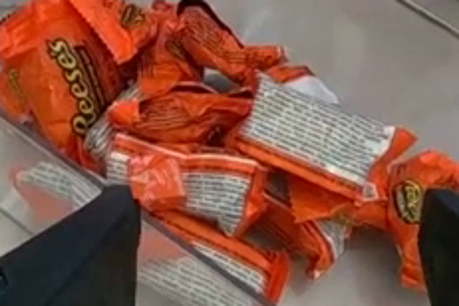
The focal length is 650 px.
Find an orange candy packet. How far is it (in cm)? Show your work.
Pixel: (225, 179)
Endpoints: (114, 140), (264, 208)
Span in pixels = √((264 − 114)² + (208 − 140)²) = 165 px
Physical span ≈ 6.9 cm
Depth = focal length × physical span / span in pixels = 650 × 6.9 / 165 = 27.2 cm
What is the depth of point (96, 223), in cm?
9.0
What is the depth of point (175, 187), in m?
0.253
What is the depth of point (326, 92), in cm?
30.6
